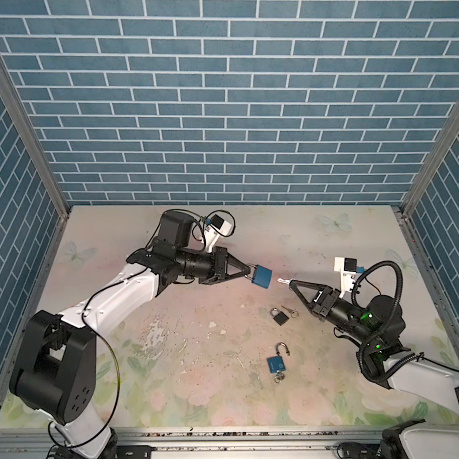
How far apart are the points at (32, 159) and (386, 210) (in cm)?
115.8
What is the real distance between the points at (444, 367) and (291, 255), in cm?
59.2
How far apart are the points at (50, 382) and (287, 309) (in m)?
0.666
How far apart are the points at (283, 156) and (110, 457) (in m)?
0.882
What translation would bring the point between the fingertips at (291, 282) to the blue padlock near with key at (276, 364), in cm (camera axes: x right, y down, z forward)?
-2.2, 21.1, 8.4
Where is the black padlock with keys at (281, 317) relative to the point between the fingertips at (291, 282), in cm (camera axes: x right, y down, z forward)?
0.5, 11.6, 17.9
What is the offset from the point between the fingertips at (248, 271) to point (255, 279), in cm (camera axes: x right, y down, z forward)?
1.5, 1.9, 0.0
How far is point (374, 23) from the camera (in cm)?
82.5
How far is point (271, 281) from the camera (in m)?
0.814
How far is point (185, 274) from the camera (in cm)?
74.8
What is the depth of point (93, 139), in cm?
105.9
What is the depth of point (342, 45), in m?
0.862
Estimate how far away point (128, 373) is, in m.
0.883
